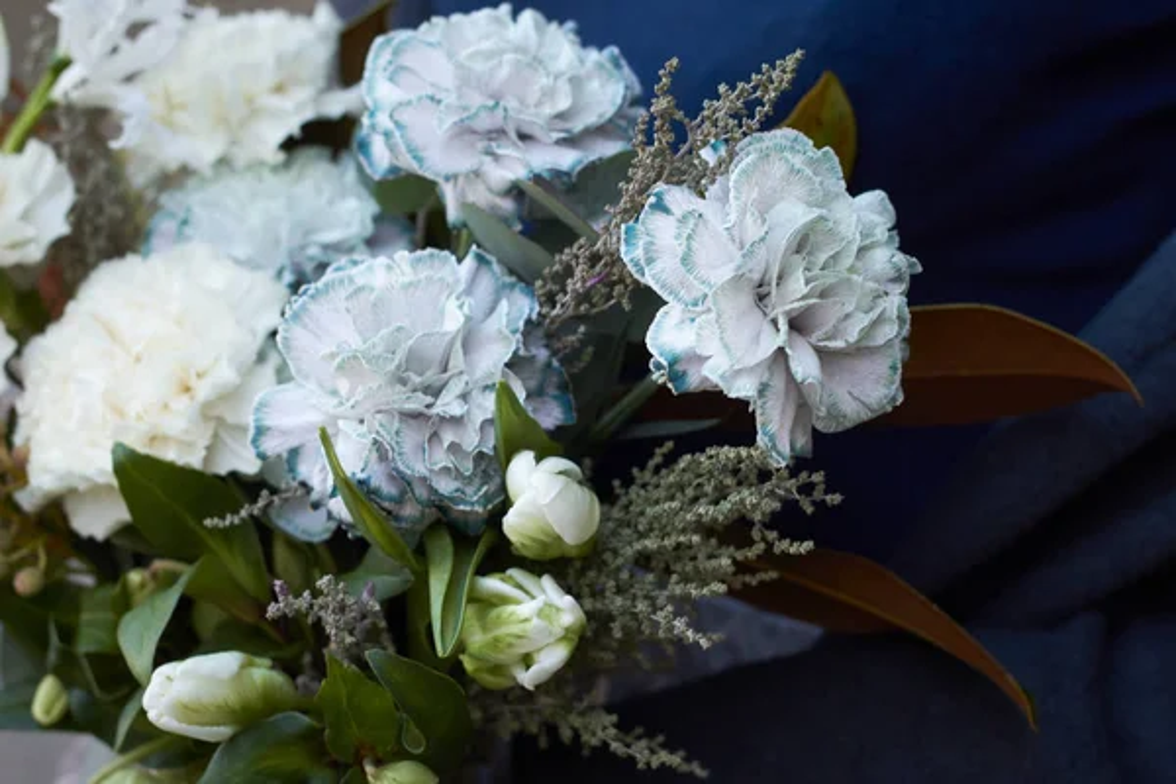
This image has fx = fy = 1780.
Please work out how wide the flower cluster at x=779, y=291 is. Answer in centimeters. 6.2
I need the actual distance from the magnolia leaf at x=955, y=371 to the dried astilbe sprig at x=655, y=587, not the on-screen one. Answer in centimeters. 9.9
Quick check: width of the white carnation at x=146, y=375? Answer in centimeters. 6.3
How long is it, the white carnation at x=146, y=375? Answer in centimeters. 8.9
